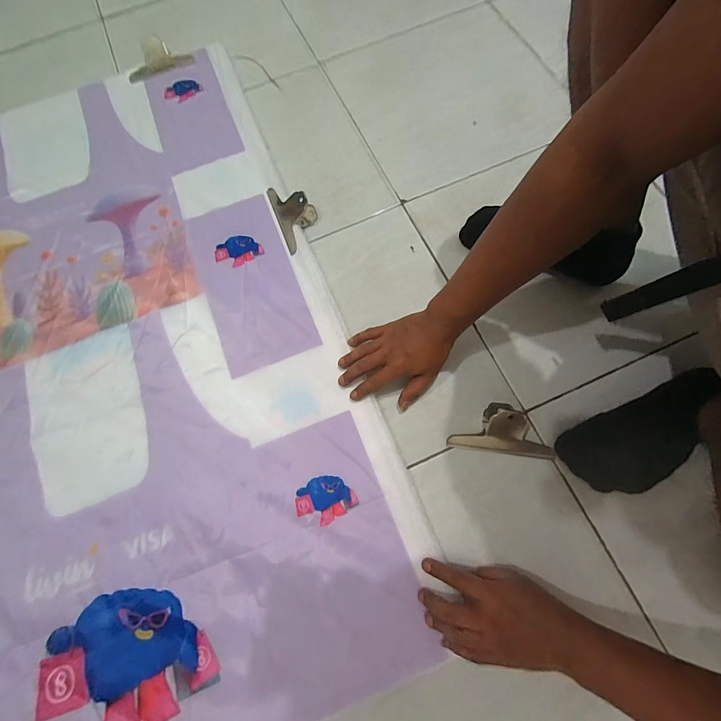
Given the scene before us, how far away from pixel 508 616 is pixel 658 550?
22.7cm

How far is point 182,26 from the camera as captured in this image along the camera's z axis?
2.375 ft

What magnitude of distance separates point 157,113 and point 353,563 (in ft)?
2.81

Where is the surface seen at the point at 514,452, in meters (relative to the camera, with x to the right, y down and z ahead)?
(0.209, 0.125, 0.443)

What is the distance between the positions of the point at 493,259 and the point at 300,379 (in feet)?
0.97

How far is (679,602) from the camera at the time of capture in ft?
1.27

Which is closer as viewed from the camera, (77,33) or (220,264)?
(220,264)

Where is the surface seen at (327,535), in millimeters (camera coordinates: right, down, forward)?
(-43, 226, 422)

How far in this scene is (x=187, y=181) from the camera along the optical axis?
0.59m

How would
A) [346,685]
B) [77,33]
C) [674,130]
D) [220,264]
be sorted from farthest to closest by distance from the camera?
[77,33] → [220,264] → [346,685] → [674,130]

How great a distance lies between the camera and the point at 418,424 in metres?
0.46

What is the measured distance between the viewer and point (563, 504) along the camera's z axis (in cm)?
41.9

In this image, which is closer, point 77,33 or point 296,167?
point 296,167

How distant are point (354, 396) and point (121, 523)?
348 mm

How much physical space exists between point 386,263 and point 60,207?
0.59m

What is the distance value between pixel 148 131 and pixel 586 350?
2.804ft

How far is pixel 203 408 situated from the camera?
18.68 inches

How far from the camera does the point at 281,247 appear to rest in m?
0.55

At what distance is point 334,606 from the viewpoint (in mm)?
395

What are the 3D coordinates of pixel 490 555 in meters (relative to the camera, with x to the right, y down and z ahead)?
(0.164, 0.246, 0.412)

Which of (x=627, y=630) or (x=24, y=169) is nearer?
(x=627, y=630)

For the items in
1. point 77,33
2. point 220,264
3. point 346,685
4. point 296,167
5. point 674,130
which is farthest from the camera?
point 77,33

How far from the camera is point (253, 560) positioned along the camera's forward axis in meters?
0.41
